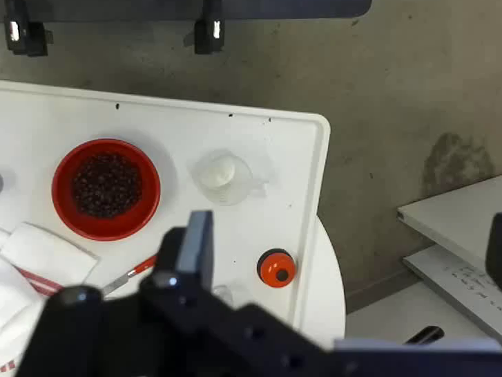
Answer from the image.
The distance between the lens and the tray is 814 mm.
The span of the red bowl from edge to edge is 167 mm.
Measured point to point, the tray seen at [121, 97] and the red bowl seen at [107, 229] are 216 mm apart.
